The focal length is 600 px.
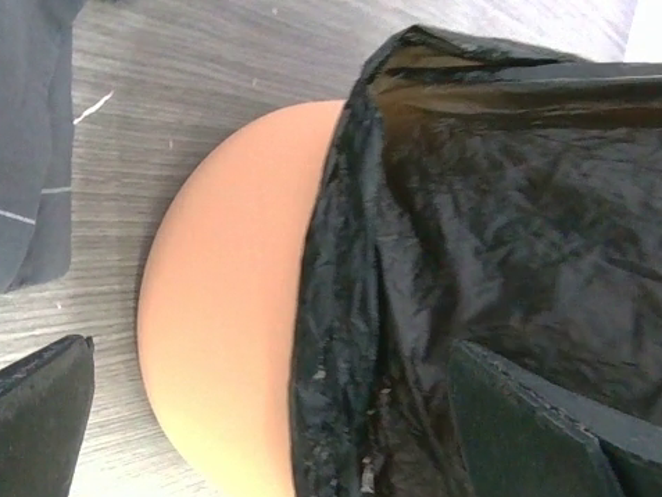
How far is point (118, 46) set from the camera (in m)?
0.237

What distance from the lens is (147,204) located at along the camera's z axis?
0.263 m

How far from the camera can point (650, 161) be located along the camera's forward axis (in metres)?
0.150

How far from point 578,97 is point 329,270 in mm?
79

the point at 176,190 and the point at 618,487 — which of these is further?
the point at 176,190

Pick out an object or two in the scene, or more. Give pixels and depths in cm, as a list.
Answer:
- black trash bag [593, 245]: 14.7 cm
- orange bucket [232, 313]: 20.9 cm

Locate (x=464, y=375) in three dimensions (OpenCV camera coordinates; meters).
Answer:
(0.029, 0.029, 0.136)

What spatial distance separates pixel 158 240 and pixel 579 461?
203mm

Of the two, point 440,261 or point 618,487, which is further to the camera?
point 440,261

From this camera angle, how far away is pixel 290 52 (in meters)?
0.313

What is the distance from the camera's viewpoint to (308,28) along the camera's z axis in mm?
321

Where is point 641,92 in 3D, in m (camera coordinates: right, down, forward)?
(0.076, -0.038, 0.156)

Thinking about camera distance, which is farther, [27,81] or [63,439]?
[27,81]

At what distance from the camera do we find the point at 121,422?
274mm

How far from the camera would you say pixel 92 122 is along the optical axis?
23.4 centimetres

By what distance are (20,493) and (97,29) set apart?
0.609 feet

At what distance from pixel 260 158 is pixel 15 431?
5.43 inches

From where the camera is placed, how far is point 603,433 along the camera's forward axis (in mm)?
87
